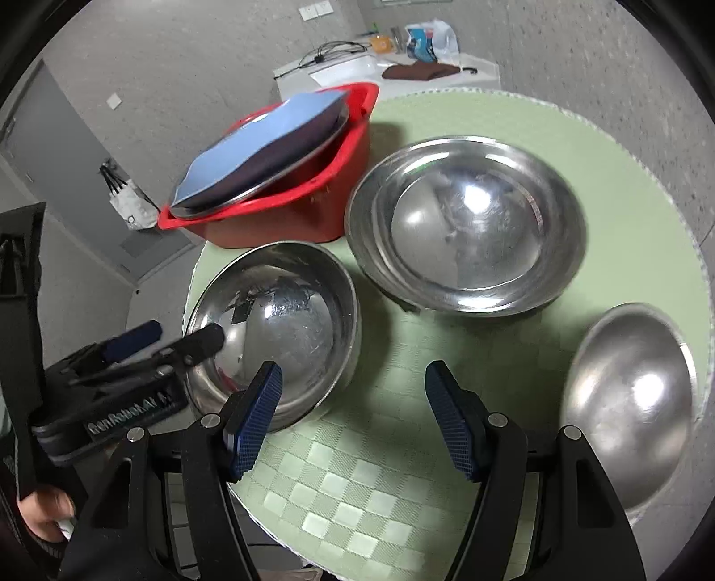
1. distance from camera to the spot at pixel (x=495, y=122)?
~26.7cm
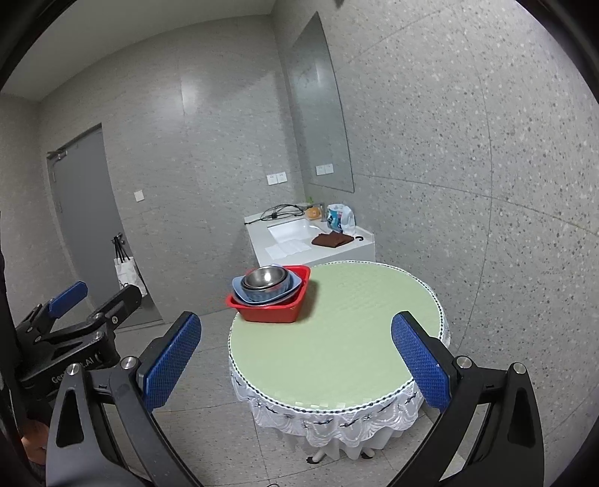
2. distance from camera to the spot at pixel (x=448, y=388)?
~6.1cm
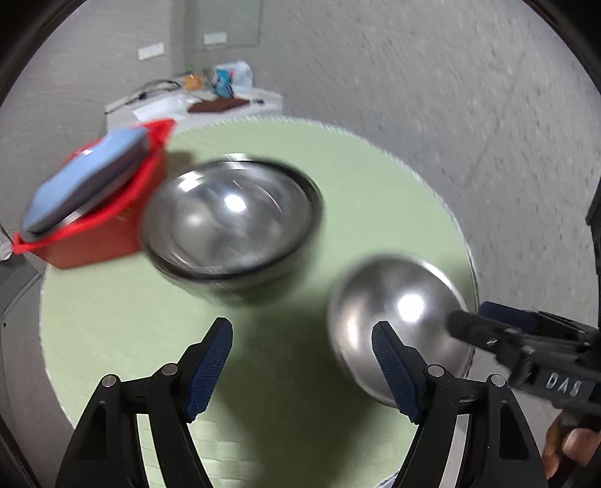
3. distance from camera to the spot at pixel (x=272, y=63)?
~62.3cm
